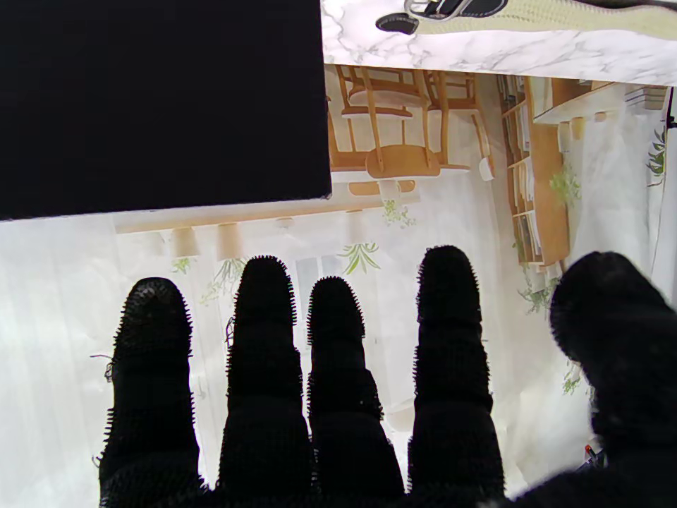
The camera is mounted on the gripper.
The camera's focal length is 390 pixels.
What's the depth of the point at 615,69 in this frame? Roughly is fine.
It's about 53 centimetres away.
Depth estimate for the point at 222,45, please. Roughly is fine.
The point at 222,45 sits about 13 centimetres away.
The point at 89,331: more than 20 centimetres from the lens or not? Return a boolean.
true
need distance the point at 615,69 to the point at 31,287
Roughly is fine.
Roughly 81 centimetres.
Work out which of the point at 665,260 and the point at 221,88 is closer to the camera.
That's the point at 221,88.
